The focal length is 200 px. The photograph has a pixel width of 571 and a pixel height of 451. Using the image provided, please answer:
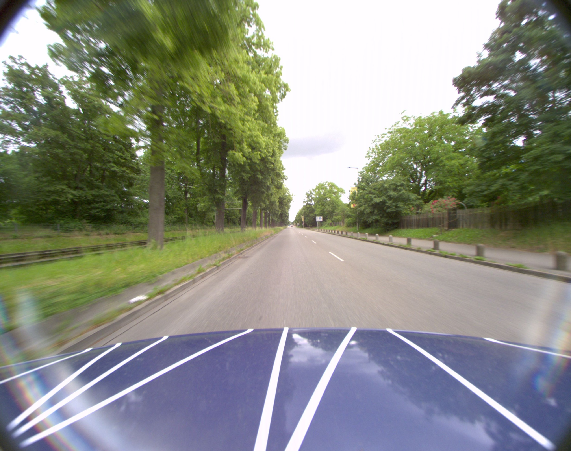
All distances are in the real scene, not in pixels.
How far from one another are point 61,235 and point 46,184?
15.8 feet

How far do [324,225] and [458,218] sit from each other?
195 ft

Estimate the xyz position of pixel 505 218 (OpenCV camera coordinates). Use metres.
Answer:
(13.63, -0.58, 12.49)

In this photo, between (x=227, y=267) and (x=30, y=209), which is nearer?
(x=227, y=267)

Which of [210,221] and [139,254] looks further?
[210,221]

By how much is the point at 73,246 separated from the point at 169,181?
18.4 metres

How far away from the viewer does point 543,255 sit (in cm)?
885

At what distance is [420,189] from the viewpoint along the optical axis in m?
31.0

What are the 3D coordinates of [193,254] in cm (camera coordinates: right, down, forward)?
(-341, 96, 738)

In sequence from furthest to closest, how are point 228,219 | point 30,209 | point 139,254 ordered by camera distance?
point 228,219
point 30,209
point 139,254

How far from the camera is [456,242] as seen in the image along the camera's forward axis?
13.8 metres

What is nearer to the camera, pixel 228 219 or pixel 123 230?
pixel 123 230

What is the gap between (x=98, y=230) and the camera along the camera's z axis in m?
20.1

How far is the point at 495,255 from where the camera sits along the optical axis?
942 centimetres

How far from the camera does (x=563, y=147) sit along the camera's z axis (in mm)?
8311

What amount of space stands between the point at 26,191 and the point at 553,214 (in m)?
33.7

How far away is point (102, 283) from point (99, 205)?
22020mm

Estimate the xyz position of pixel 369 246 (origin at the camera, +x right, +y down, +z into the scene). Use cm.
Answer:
(629, 144, 1510)

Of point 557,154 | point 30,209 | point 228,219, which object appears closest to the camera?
point 557,154

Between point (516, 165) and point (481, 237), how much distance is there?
4676mm

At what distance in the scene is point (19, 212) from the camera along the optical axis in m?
16.4

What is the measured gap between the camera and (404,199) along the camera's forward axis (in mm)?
22266

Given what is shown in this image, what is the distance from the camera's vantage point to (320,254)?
37.6 feet
